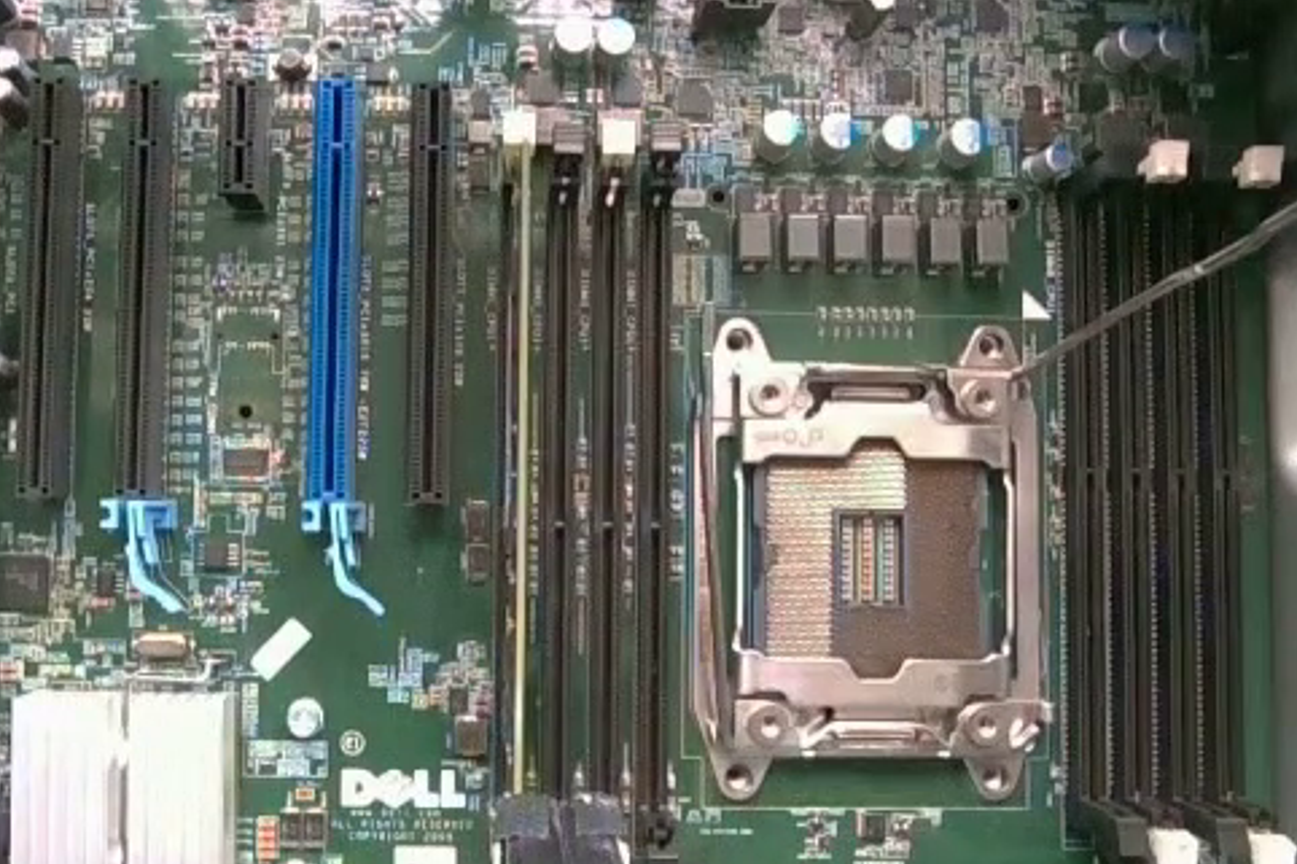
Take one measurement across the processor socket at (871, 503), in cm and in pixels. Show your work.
Physical size ~ 8.3 cm
Opposite edges: (869, 753), (873, 366)
Size in pixels = sqrt((873 - 869)**2 + (753 - 366)**2) = 387 px
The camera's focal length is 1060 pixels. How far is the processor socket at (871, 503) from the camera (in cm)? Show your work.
Depth = focal length * physical size / size in pixels = 1060 * 8.3 / 387 = 22.7 cm
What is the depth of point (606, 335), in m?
0.231
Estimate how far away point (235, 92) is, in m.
0.224
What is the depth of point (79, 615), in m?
0.228
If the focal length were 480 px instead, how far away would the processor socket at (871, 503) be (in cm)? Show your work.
Depth = focal length * physical size / size in pixels = 480 * 8.3 / 387 = 10.3 cm
